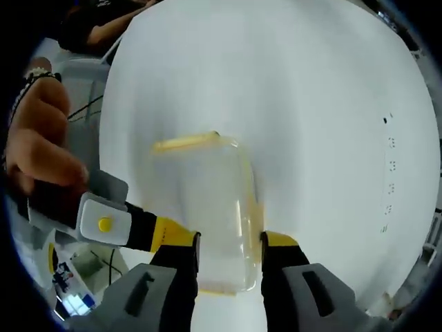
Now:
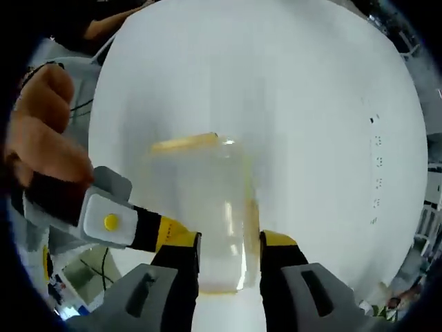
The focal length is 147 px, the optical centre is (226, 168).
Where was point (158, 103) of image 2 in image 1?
[164, 103]
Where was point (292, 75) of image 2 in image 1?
[300, 71]
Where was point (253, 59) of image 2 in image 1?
[259, 56]
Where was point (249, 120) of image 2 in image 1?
[256, 119]
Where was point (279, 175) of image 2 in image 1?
[286, 176]
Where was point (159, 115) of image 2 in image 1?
[166, 114]
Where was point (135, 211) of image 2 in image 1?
[129, 214]
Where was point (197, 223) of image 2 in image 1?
[200, 222]
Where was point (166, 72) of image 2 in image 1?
[171, 72]
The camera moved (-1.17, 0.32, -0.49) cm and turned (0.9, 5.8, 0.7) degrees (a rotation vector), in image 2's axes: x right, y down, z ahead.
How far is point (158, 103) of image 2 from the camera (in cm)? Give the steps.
In image 1: (164, 103)
Lens distortion: too large to triangulate
Estimated depth ~ 19.4 cm
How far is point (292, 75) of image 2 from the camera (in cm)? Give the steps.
In image 1: (300, 71)
Lens distortion: too large to triangulate
Estimated depth ~ 17.5 cm
